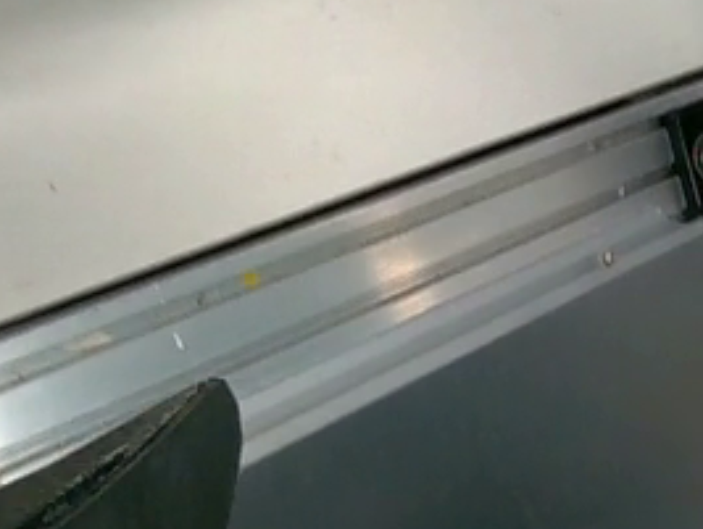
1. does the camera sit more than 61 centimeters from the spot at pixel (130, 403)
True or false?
False.
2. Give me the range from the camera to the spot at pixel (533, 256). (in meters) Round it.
0.55 meters.
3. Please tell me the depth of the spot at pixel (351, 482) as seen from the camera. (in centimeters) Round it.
49 centimeters.
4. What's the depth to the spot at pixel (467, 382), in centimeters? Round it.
53 centimeters.
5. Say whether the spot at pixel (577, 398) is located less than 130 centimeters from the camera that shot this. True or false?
True.
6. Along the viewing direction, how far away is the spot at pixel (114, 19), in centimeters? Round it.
45 centimeters.
